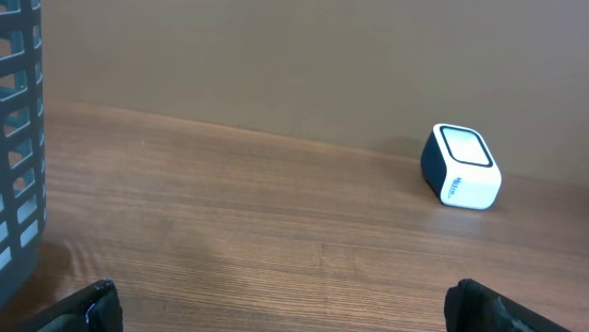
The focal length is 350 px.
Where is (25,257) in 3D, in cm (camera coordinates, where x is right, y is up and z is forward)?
(-20.4, -6.9, 25.4)

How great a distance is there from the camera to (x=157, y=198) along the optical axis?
1.318 feet

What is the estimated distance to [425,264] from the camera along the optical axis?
1.286ft

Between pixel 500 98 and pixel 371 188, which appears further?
pixel 500 98

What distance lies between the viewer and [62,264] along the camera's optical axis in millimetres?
295

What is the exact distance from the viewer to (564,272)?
0.43 m

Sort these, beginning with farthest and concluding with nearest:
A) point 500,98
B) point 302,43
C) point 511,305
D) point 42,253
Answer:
1. point 500,98
2. point 302,43
3. point 42,253
4. point 511,305

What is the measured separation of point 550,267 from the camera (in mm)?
435

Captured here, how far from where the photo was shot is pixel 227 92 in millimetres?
589

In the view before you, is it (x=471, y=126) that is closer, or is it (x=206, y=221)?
(x=206, y=221)

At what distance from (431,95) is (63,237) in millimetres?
566

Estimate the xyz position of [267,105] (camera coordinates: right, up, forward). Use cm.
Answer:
(-4.7, 10.5, 60.2)

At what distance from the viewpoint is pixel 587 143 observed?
65.0 centimetres

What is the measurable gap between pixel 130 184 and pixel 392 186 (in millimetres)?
374

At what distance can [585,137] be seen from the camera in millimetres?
643

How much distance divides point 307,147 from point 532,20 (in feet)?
1.32

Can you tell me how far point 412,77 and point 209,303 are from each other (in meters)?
0.48

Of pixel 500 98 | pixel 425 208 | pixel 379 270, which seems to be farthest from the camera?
pixel 500 98

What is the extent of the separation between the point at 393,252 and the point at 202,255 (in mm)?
215

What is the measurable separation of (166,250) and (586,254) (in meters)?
0.55

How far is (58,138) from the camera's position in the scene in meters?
0.47

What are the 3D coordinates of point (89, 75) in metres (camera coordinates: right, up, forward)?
(-0.342, 0.151, 0.570)

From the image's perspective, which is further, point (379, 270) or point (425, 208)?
point (425, 208)
